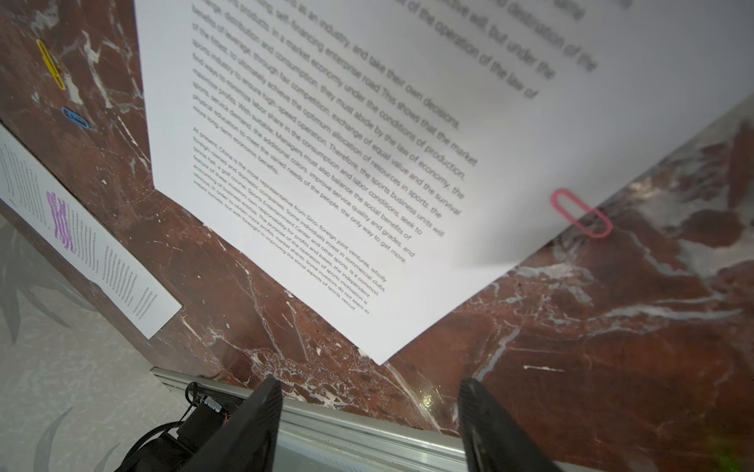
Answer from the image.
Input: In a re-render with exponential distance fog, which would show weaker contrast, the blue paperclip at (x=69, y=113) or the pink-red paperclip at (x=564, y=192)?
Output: The blue paperclip.
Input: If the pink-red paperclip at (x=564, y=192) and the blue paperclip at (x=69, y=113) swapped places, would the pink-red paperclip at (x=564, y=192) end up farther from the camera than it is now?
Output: Yes.
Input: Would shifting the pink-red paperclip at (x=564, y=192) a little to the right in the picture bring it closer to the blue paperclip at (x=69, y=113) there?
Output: No.
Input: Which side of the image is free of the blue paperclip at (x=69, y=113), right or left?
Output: Right.
